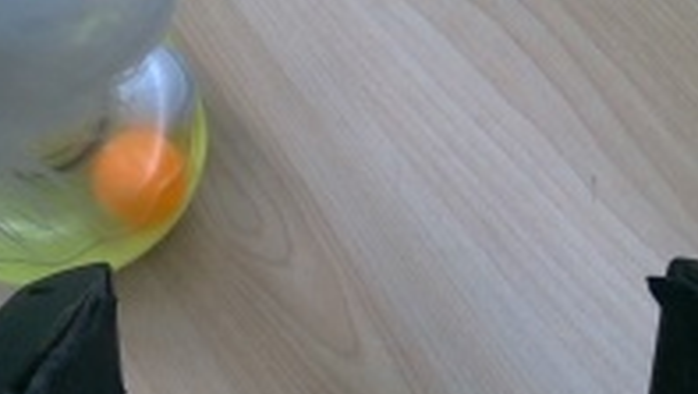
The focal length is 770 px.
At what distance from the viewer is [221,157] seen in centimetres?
25.5

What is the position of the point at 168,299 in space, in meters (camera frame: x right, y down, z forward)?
(-0.056, 0.032, 0.236)

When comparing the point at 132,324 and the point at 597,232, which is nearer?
the point at 132,324

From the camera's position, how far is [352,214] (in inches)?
9.94

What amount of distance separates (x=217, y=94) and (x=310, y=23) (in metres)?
0.042

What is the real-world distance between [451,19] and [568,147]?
6.2cm

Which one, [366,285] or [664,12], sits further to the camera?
[664,12]

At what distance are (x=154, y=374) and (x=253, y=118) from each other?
0.090m

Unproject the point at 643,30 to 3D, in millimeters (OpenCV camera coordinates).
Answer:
(106, -60, 286)

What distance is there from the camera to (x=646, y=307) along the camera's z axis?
251mm

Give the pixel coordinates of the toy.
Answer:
[86,207]

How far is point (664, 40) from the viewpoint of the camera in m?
0.286

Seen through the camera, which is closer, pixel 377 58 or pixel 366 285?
pixel 366 285

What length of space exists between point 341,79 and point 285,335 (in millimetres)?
91

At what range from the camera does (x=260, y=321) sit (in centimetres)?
23.6

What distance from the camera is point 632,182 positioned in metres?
0.265

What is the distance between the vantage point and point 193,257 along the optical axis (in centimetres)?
24.1

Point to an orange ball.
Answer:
(143, 179)

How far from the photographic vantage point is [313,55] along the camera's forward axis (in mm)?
272
